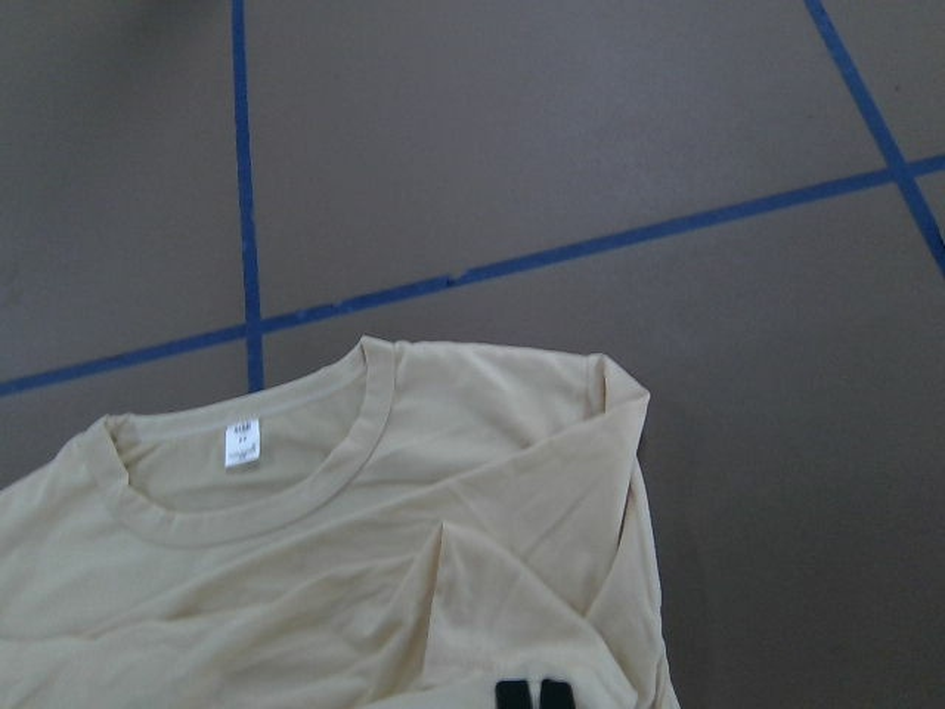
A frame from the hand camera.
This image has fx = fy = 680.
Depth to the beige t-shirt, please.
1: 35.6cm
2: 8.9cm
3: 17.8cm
1
